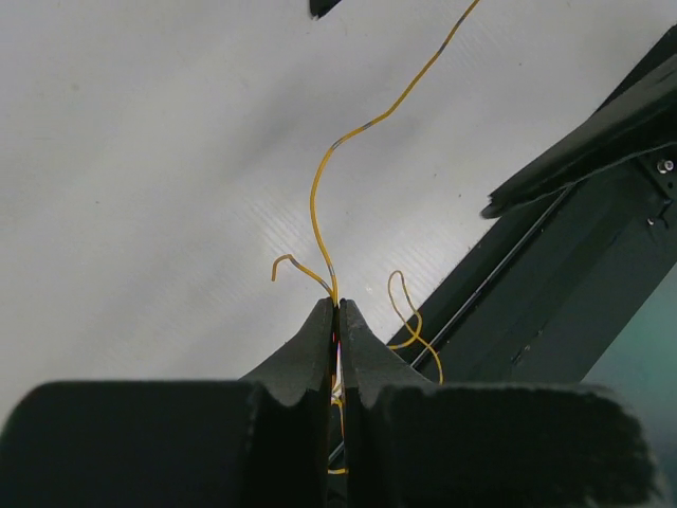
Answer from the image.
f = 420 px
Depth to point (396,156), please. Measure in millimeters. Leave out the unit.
349

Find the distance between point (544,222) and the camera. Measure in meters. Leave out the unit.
0.382

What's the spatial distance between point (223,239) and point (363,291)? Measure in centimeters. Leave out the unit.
11.9

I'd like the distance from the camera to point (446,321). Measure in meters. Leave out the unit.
0.364

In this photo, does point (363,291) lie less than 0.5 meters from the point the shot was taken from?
Yes

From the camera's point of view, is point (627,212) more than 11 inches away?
Yes

